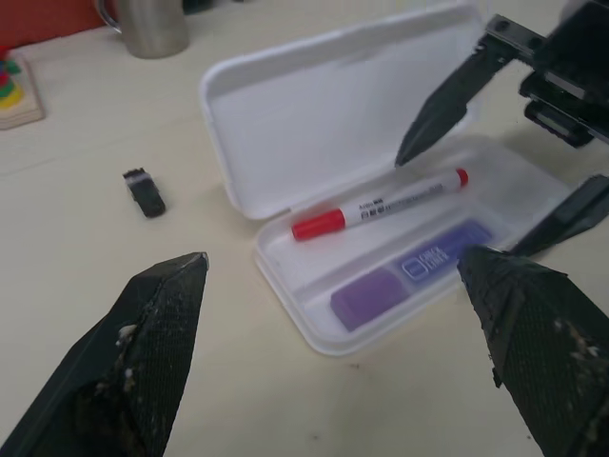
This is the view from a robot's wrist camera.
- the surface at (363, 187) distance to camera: 9.8 inches
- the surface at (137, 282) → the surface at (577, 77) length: 7.3 inches
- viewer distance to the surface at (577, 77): 6.2 inches
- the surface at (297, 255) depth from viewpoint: 8.8 inches
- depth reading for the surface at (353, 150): 9.5 inches
